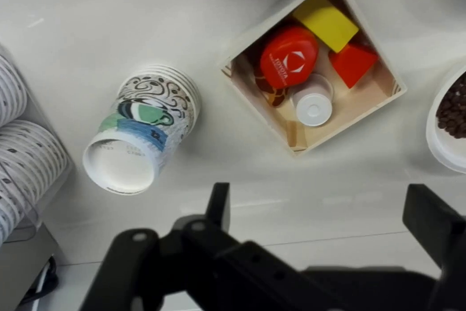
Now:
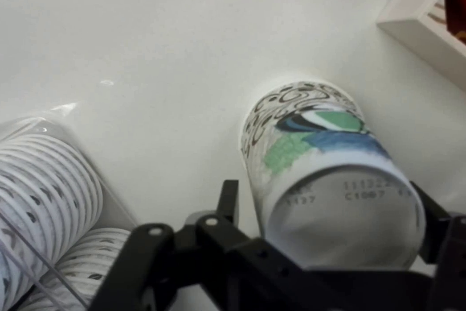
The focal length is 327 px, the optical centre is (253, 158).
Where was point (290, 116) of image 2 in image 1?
[127, 101]
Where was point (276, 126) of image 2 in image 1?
[119, 104]
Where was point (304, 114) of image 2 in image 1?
[133, 103]
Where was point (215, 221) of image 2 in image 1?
on the gripper
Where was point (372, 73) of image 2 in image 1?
[215, 79]
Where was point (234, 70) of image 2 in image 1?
[127, 49]
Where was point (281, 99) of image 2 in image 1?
[137, 86]
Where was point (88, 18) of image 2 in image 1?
out of view
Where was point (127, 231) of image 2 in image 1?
[41, 127]
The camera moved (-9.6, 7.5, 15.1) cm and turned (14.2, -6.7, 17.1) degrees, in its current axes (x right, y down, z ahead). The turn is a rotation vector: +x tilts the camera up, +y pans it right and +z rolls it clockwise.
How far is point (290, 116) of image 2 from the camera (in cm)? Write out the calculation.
Same point in image 1: (127, 101)
Lens distortion: small
Corrected for the turn = (127, 101) rotated by (-14.2, 6.7, -17.1) degrees = (170, 215)
Shift in x = 170 - 290 = -120 px
Pixels from centre = 170 - 253 = -83 px
Depth = (focal length × move right - pixels from centre × move ahead) / shift = (327 × (-9.6) - (-83) × 15.1) / (-120) = (-3139.2 - (-1253.3)) / (-120) = -1885.9 / (-120) = 15.7 cm
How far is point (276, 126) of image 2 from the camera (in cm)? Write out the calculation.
Same point in image 1: (119, 104)
Lens distortion: small
Corrected for the turn = (119, 104) rotated by (-14.2, 6.7, -17.1) degrees = (163, 220)
Shift in x = 163 - 276 = -113 px
Pixels from centre = 163 - 253 = -90 px
Depth = (focal length × move right - pixels from centre × move ahead) / shift = (327 × (-9.6) - (-90) × 15.1) / (-113) = (-3139.2 - (-1359)) / (-113) = -1780.2 / (-113) = 15.8 cm
